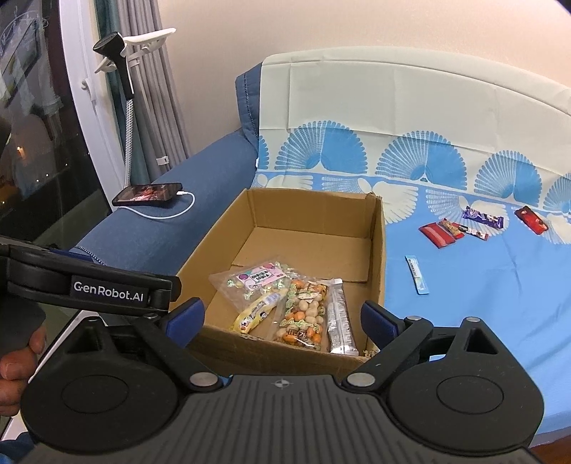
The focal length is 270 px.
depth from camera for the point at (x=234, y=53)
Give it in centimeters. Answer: Maybe 84.2 cm.
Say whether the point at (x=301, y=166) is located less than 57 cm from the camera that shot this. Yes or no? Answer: No.
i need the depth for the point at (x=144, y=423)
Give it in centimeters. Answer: Maybe 3.8 cm.
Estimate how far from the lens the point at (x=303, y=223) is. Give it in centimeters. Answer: Its depth is about 57.3 cm.
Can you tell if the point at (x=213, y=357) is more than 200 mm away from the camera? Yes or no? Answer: Yes.
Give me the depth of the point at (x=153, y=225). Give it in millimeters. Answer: Around 462 mm.
